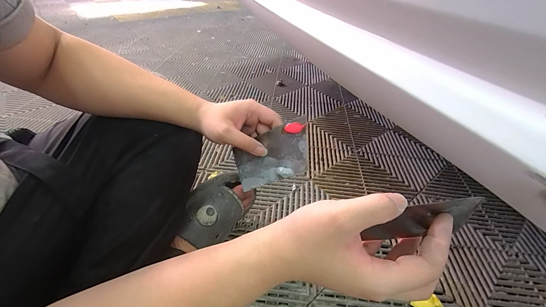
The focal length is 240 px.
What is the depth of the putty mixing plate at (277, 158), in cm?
35.6
